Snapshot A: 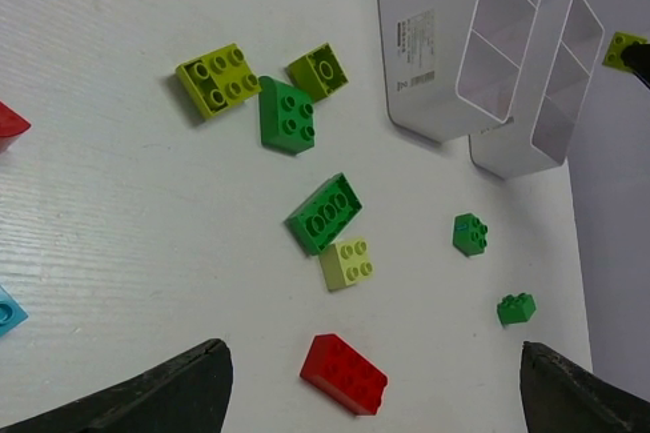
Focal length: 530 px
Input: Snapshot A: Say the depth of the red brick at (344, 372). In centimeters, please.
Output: 35.7 centimeters
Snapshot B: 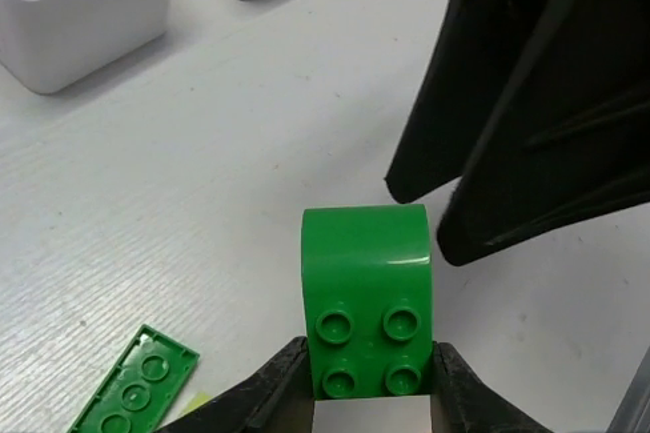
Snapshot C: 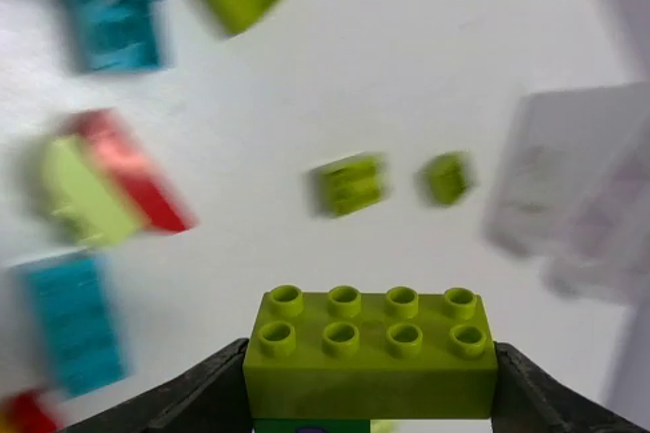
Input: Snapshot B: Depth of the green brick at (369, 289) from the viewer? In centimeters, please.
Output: 12.7 centimeters
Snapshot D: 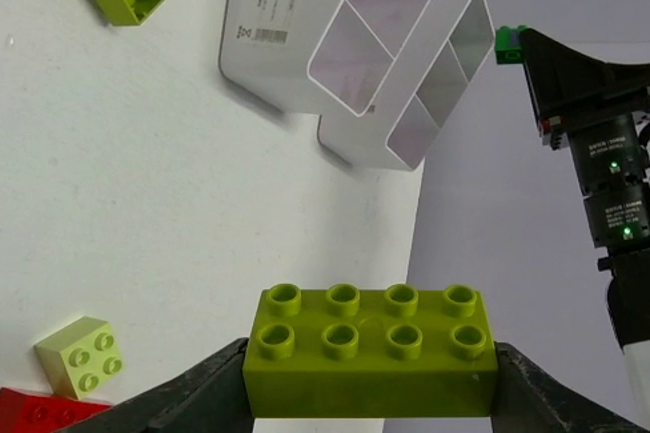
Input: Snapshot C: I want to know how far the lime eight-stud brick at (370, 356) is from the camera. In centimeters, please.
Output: 12.9 centimeters
